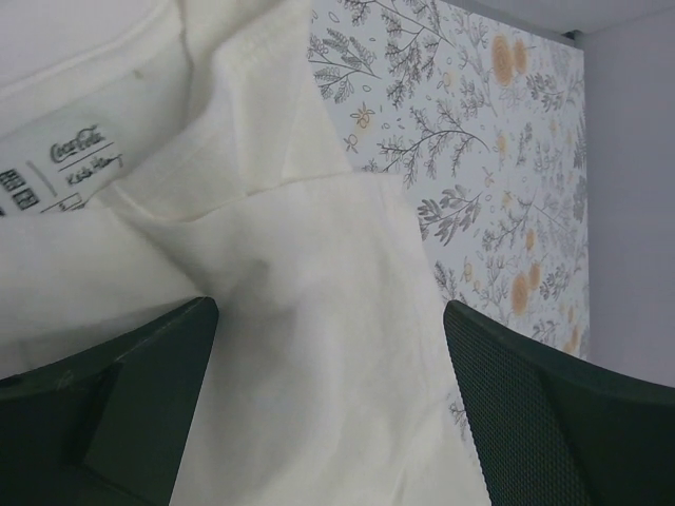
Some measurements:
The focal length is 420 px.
Question: Tell me the gap between the fingertips and the white cloth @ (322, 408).
Answer: 2.3 inches

